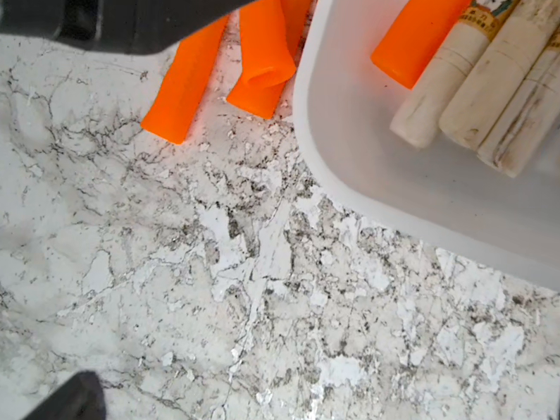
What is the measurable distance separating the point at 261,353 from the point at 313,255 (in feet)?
0.20

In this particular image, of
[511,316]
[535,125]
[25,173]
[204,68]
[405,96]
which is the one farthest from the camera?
[25,173]

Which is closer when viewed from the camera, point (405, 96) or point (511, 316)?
point (511, 316)

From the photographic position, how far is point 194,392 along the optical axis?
0.32 m

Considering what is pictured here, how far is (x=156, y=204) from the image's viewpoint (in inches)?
13.14

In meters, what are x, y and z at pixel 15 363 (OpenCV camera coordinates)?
(-0.185, 0.097, 0.371)

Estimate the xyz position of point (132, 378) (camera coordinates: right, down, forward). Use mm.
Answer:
(-93, 97, 333)

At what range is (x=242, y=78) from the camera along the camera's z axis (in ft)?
0.96

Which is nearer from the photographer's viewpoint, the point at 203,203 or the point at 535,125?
the point at 535,125

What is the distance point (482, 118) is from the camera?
8.83 inches

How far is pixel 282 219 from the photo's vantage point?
29.8 cm

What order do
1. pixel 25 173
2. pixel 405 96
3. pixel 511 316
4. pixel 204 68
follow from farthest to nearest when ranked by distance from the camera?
pixel 25 173 → pixel 204 68 → pixel 405 96 → pixel 511 316

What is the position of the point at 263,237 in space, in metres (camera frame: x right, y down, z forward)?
(-0.009, 0.014, 0.302)

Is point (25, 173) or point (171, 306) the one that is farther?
point (25, 173)

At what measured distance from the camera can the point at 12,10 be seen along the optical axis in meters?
0.11

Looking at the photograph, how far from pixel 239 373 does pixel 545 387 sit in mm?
168

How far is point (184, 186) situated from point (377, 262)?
0.14 meters

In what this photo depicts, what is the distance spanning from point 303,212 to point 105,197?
0.15 m

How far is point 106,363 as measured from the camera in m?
0.34

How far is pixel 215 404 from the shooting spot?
0.31 m

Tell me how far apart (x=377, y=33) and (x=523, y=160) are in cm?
10.4

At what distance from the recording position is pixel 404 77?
260 mm

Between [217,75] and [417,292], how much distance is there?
18.3 cm
